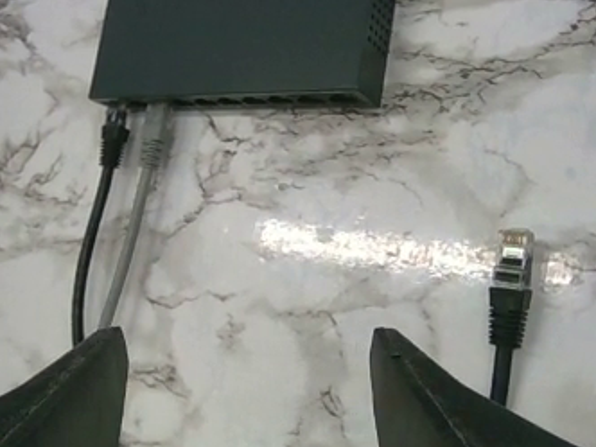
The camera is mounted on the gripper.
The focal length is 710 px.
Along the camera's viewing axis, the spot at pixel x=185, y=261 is 35.2 cm out.
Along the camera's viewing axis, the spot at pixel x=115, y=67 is 36.7 cm out.
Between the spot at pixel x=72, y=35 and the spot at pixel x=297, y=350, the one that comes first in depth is the spot at pixel x=297, y=350.
